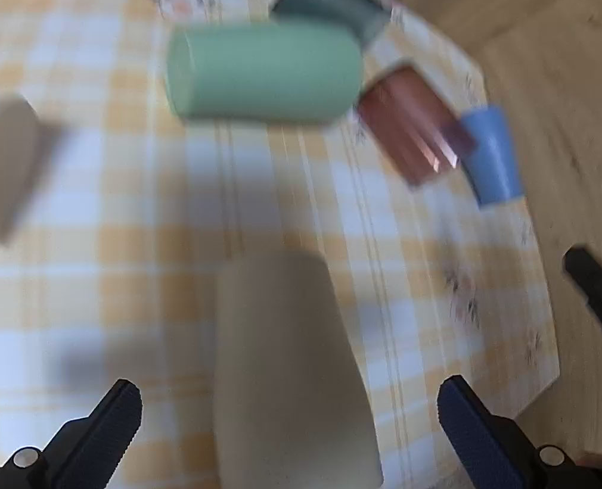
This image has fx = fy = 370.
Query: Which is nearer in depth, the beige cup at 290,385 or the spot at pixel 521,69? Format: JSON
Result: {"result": "beige cup at 290,385"}
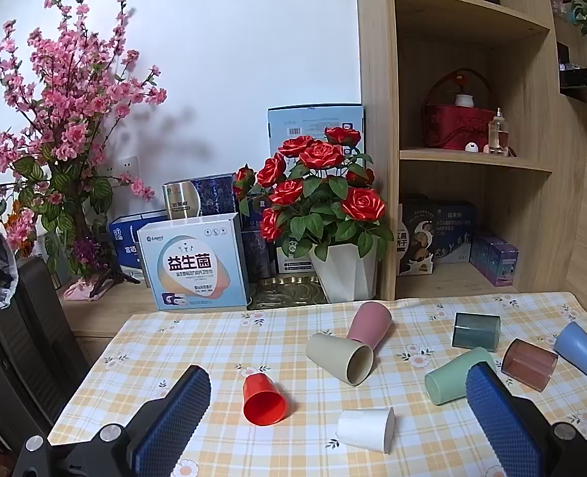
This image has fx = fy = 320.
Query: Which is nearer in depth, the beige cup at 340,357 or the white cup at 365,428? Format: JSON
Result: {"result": "white cup"}
